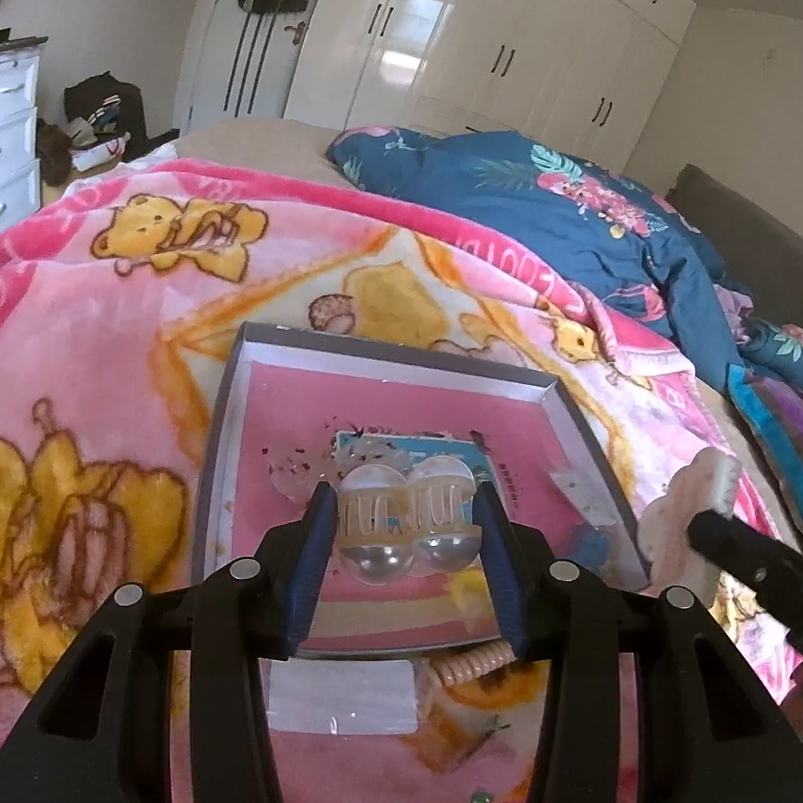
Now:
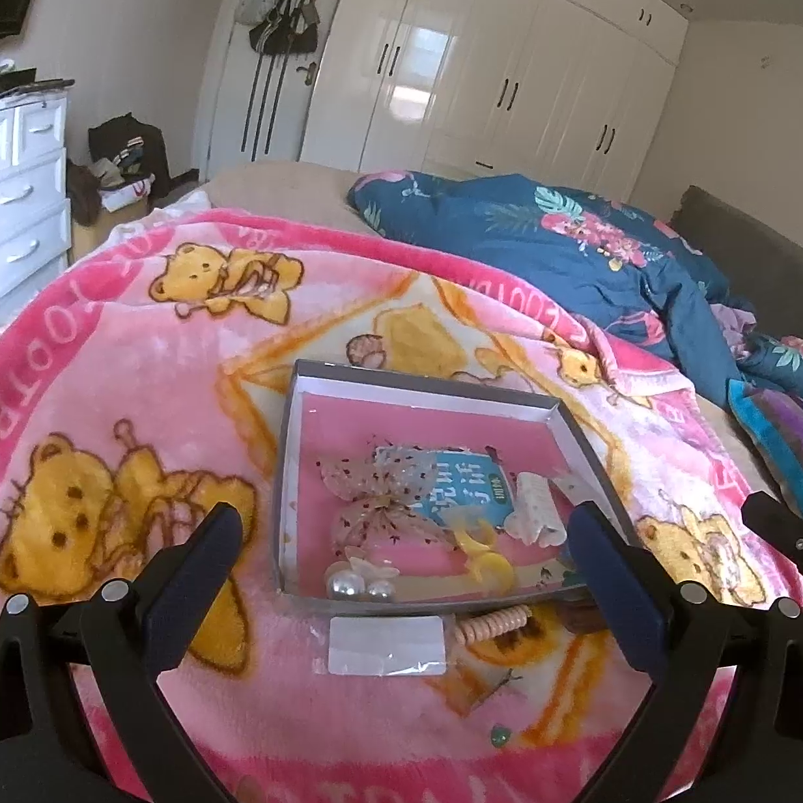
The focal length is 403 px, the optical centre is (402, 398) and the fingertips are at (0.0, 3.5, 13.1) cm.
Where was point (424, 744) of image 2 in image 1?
out of view
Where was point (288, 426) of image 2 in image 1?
[227, 403]
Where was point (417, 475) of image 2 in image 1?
[385, 469]
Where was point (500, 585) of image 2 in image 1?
[485, 611]
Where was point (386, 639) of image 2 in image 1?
[341, 688]
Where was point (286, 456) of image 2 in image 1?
[222, 443]
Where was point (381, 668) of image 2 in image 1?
[334, 725]
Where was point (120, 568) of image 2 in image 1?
[27, 585]
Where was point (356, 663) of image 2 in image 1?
[302, 717]
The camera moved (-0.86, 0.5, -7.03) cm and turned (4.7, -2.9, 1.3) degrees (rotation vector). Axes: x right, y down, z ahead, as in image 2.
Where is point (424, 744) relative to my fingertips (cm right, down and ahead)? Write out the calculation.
In image 1: out of view, so can't triangulate
Estimated depth ≈ 17.4 cm
Right of the camera ≈ 1.3 cm
Down from the camera ≈ 20.7 cm
Offset = (right, down, depth) - fingertips = (1.3, 20.7, 17.4) - (0.0, 3.5, 13.1) = (1.3, 17.2, 4.3) cm
Between the fingers? no
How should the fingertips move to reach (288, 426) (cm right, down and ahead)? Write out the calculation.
In image 1: (227, 403)
Lens distortion: too large to triangulate
Estimated depth ≈ 31.6 cm
Right of the camera ≈ -9.3 cm
Down from the camera ≈ 2.2 cm
Offset = (right, down, depth) - fingertips = (-9.3, 2.2, 31.6) - (0.0, 3.5, 13.1) = (-9.3, -1.3, 18.5) cm
Between the fingers? no
